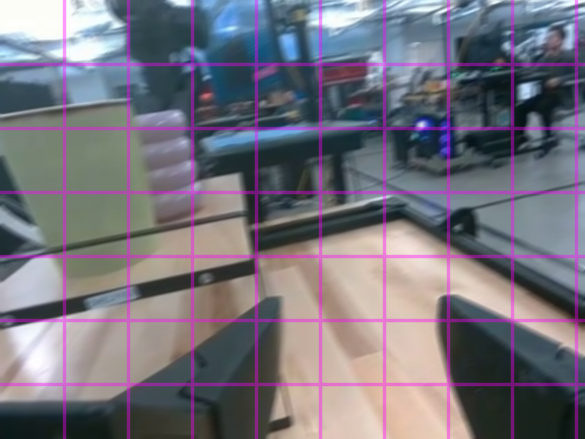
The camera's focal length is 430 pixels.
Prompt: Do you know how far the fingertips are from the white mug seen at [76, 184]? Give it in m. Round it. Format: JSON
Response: {"estimate_m": 0.26}

